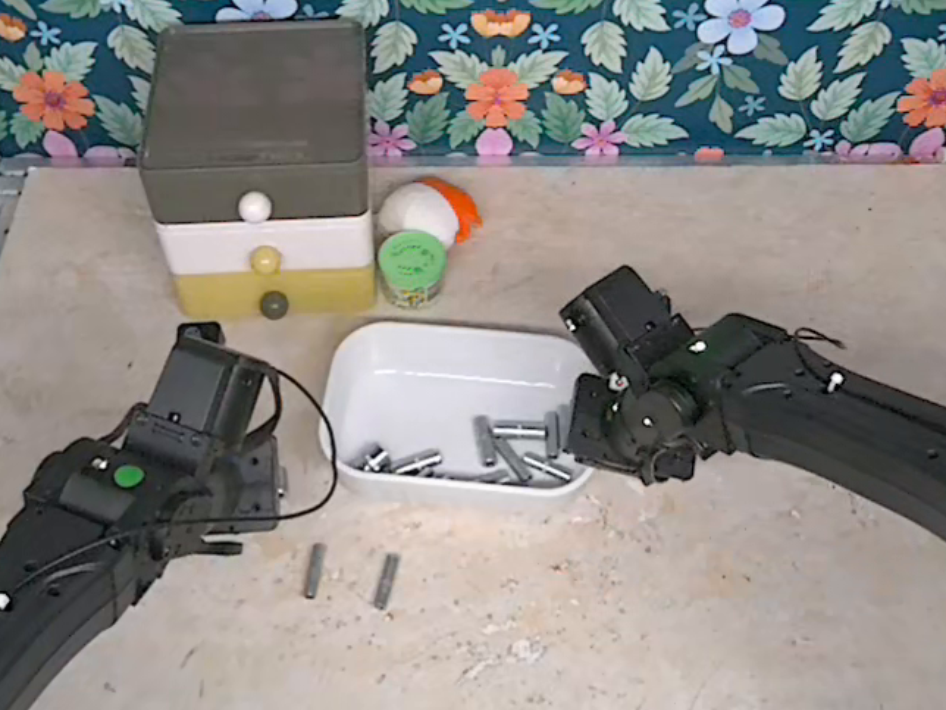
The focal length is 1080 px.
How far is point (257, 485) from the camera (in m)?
0.747
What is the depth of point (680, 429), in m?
0.671
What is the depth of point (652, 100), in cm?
120.0
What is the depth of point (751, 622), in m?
0.896
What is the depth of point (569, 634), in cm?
89.0
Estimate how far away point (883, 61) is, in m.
1.164
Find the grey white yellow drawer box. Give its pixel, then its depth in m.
(256, 159), 0.942 m
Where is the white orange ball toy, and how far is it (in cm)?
(432, 206), 112.7 cm
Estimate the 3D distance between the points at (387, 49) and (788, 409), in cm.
67.1
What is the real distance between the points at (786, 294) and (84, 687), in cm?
75.5
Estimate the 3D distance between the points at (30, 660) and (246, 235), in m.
0.479
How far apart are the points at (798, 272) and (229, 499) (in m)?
0.692
